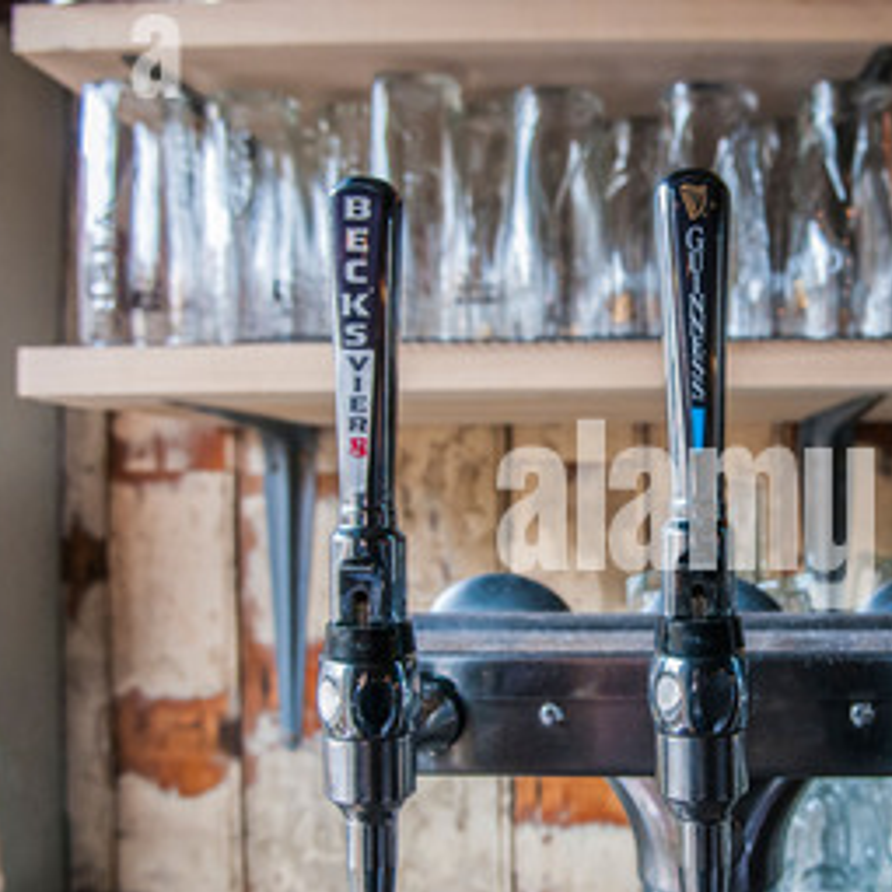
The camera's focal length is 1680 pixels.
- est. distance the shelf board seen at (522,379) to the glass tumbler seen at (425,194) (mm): 146
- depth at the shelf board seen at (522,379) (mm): 929
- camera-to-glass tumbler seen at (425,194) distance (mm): 991
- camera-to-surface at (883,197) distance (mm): 1004
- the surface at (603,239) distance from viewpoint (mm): 997
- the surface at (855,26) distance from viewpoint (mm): 946
